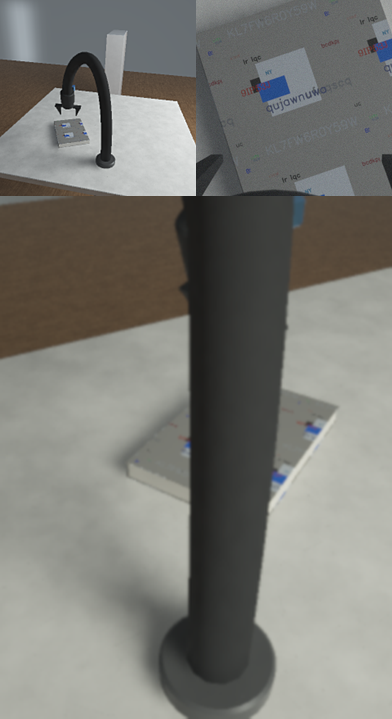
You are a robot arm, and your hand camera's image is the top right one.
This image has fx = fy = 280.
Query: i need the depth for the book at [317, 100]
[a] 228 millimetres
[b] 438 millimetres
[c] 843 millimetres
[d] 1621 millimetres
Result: a
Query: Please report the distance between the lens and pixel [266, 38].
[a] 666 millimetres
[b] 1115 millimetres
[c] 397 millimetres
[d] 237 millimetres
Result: d
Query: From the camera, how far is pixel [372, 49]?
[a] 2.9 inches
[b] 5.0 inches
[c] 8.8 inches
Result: c
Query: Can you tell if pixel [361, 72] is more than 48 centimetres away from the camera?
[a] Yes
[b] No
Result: b
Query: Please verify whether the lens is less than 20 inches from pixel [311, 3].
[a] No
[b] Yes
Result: b
